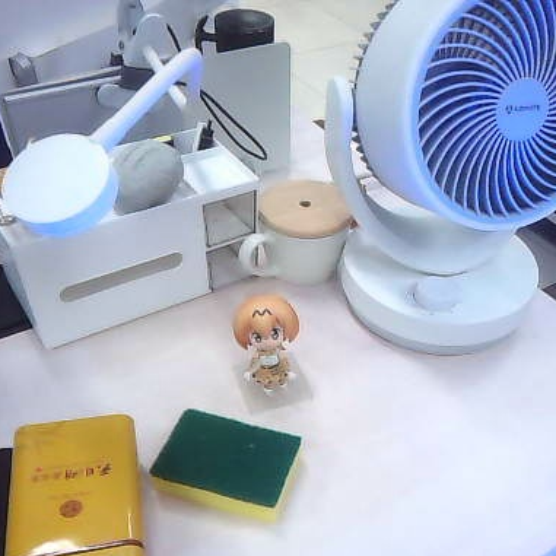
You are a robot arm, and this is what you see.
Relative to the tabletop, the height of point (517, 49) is twenty-eight centimetres.
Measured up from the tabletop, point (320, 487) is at zero centimetres.
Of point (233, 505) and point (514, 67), point (233, 505) is lower.
